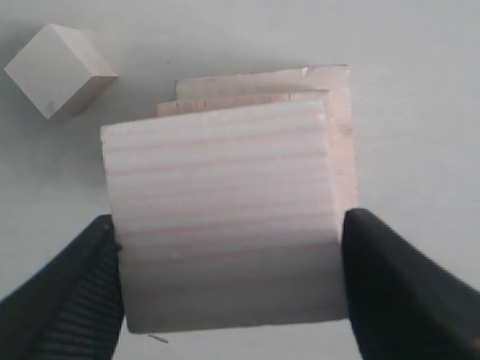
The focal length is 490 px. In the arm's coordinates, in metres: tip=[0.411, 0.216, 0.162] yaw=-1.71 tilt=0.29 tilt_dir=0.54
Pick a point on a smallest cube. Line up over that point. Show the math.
Smallest cube: at (58, 70)
Spot straight below the gripper: (231, 250)
Gap right in the image ≈ -0.126 m
Gap up in the image ≈ 0.034 m
Image right, in the arm's axes = (cos(yaw), sin(yaw)) = (cos(-1.71), sin(-1.71)) = (-0.139, -0.990)
Image up, in the arm's axes = (-sin(yaw), cos(yaw)) = (0.990, -0.139)
Move = gap right × image right + gap up × image up = -0.126 × (-0.139, -0.990) + 0.034 × (0.990, -0.139) = (0.051, 0.120) m
Target = tip + move = (0.411, 0.216) + (0.051, 0.120) = (0.462, 0.336) m
Distance to move = √(0.051² + 0.120²) = 0.130 m
Already lined up (within 0.02 m)? 0.130 ≥ 0.02, so no
